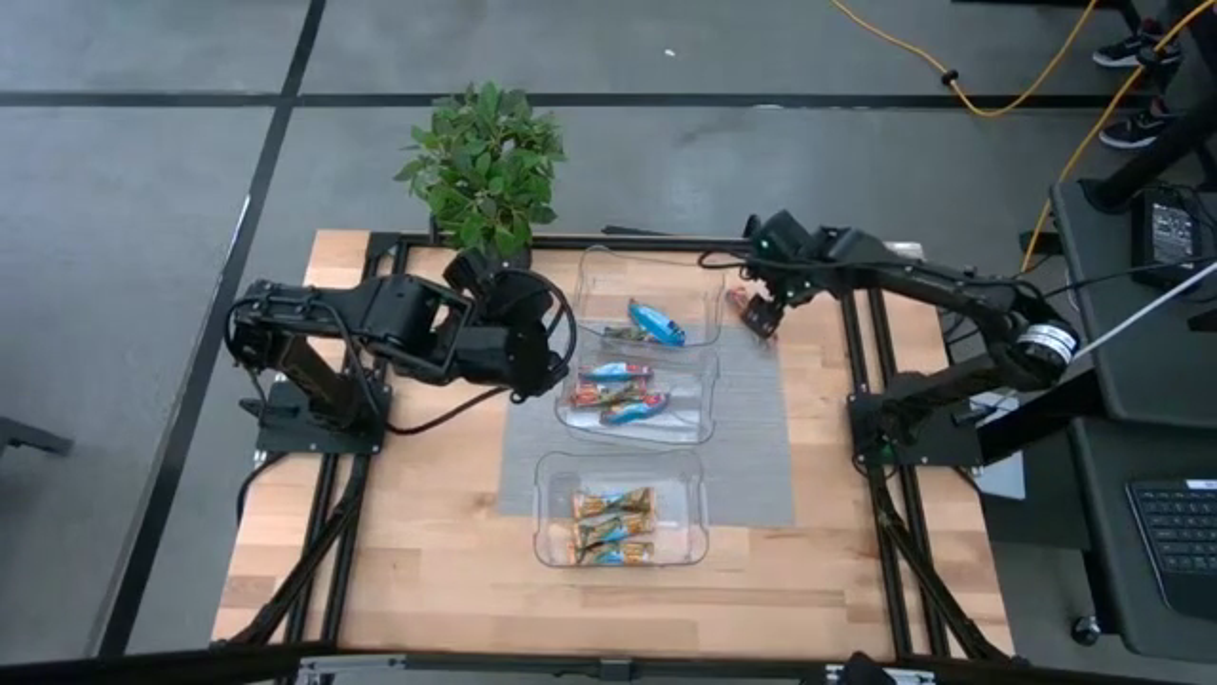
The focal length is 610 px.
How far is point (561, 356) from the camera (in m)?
0.672
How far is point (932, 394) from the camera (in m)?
0.858
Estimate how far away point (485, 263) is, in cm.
67.1
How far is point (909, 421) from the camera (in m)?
0.916
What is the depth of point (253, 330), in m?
0.618
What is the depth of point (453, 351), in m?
0.550
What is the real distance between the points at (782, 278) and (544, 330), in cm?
41.4
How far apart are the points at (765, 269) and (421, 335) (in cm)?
57.8
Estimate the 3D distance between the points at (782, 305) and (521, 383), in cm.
56.0
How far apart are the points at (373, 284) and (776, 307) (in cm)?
63.3
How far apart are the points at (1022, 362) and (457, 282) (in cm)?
63.7
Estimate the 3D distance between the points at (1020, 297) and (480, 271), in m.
0.613
